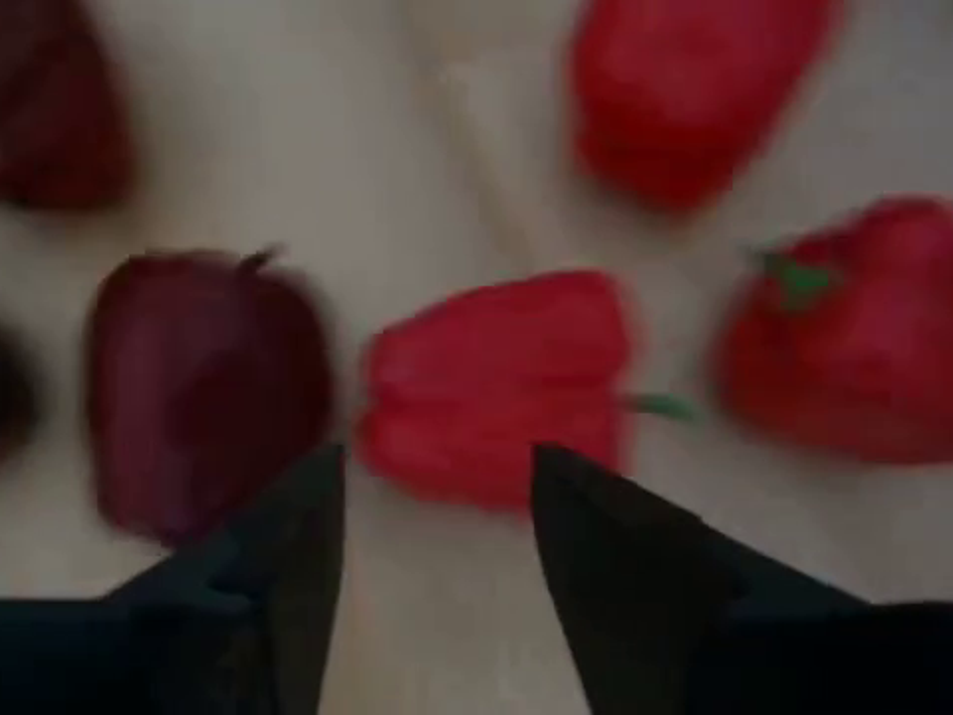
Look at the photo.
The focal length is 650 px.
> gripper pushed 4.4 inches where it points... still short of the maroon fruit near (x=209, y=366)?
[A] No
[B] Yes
A
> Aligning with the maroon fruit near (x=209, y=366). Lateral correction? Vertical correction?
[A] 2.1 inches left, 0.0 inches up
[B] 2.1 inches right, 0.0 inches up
A
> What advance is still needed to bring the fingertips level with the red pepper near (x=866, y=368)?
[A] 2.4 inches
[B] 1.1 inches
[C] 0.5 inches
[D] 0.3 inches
A
